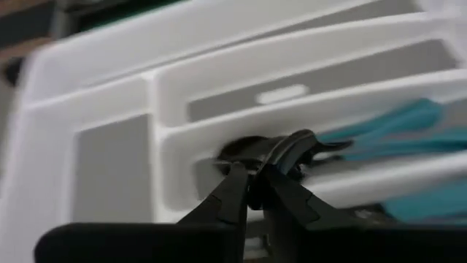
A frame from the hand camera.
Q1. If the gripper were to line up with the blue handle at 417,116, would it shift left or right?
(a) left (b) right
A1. b

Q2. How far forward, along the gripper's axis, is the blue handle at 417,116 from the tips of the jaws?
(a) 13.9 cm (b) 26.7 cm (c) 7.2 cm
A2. c

